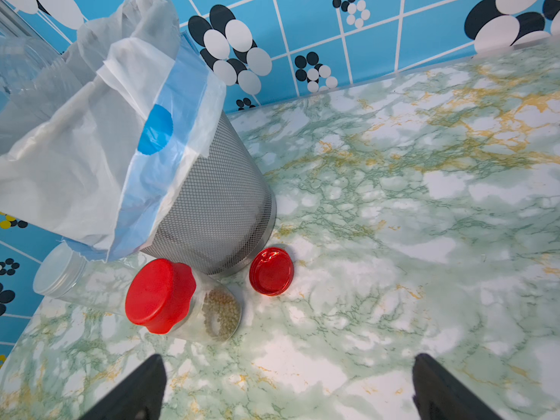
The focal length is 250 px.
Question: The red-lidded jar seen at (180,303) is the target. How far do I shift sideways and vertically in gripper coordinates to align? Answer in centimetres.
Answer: left by 10.6, then down by 9.7

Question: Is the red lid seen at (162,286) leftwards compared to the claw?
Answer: Yes

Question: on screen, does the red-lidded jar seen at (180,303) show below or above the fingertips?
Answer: Above

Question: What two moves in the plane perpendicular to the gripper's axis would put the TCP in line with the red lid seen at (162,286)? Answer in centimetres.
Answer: left by 12.3, then down by 8.0

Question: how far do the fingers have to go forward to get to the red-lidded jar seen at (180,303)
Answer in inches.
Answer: 5.3

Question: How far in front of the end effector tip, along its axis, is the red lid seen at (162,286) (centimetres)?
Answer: 14.0

